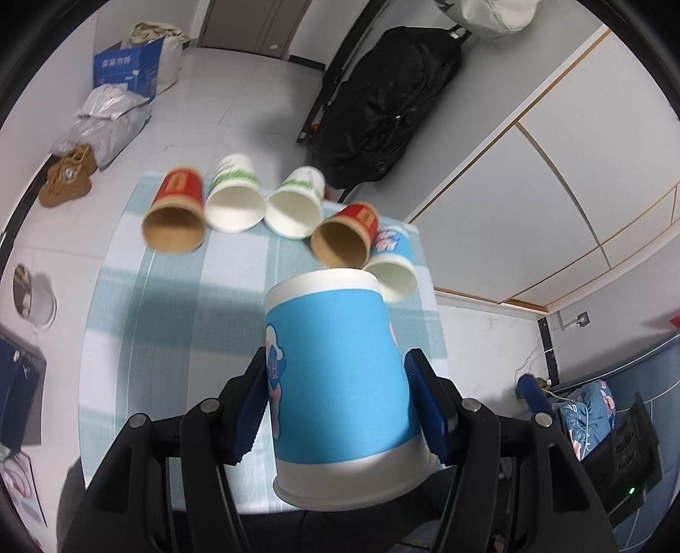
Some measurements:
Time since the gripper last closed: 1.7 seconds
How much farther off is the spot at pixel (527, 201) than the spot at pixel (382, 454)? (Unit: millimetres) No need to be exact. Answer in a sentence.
From the camera, the spot at pixel (527, 201) is more distant than the spot at pixel (382, 454) by 374 mm.
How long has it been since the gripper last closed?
It has been 1.7 seconds since the gripper last closed.
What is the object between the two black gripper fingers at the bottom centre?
A blue and white paper cup.
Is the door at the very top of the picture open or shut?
The door is shut.
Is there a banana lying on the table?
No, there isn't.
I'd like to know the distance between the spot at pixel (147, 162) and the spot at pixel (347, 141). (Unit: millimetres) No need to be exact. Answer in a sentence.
The Euclidean distance from the spot at pixel (147, 162) to the spot at pixel (347, 141) measures 794 mm.
